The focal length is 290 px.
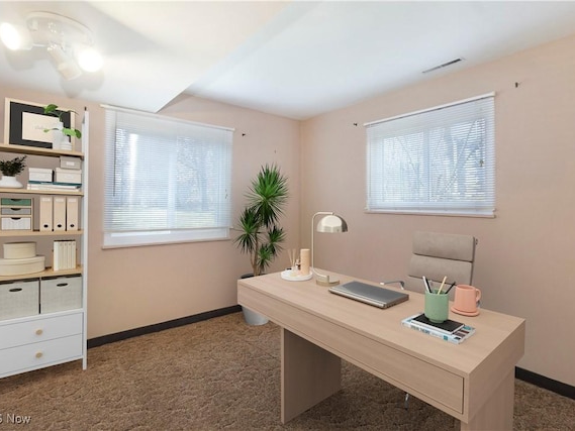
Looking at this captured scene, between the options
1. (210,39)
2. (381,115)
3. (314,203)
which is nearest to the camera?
(210,39)

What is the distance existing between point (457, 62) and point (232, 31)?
6.25 feet

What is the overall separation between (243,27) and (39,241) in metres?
2.47

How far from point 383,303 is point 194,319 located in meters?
2.57

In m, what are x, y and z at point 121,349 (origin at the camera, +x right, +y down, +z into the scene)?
(-1.54, 1.25, 2.80)

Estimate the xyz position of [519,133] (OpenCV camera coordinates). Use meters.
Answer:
(1.82, -0.64, 2.23)

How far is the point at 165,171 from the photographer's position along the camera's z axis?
3.18 metres

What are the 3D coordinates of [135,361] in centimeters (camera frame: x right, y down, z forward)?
(-130, 127, 259)

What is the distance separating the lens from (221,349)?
9.18 feet

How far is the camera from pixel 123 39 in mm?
1747

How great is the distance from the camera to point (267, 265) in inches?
141

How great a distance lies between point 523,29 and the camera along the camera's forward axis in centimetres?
195

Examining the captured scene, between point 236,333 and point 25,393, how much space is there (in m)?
1.65

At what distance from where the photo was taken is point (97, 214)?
2864 mm

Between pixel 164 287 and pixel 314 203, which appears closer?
pixel 164 287

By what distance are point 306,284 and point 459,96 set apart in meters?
2.17

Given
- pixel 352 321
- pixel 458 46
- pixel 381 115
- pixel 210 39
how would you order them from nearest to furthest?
1. pixel 352 321
2. pixel 210 39
3. pixel 458 46
4. pixel 381 115

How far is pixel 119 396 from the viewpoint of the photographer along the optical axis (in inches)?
83.9

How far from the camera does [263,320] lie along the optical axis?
3.38 meters

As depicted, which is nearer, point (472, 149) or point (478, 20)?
point (478, 20)

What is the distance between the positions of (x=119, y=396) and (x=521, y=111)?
3.67m

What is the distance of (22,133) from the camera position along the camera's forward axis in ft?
7.63

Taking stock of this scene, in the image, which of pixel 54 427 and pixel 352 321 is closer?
pixel 352 321
